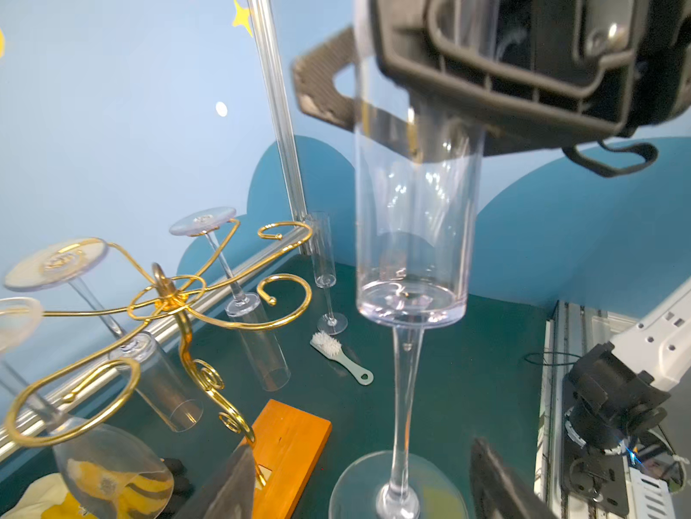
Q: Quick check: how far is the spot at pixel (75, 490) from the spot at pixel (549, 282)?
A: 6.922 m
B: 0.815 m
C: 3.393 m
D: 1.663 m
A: B
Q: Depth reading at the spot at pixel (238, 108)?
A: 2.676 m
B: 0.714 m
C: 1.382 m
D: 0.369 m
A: B
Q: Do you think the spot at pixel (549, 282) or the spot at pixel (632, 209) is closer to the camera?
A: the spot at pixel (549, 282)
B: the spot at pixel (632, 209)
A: B
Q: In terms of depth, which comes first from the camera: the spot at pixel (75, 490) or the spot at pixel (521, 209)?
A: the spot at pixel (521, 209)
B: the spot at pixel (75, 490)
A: B
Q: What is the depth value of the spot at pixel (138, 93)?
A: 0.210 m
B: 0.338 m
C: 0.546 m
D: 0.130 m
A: C
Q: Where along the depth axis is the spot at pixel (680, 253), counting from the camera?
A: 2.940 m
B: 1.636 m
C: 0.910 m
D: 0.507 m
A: D
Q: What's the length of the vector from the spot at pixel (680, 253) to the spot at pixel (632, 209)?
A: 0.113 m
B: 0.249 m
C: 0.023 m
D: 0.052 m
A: A
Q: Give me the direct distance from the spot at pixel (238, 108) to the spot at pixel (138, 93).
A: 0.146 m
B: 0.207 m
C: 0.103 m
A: B
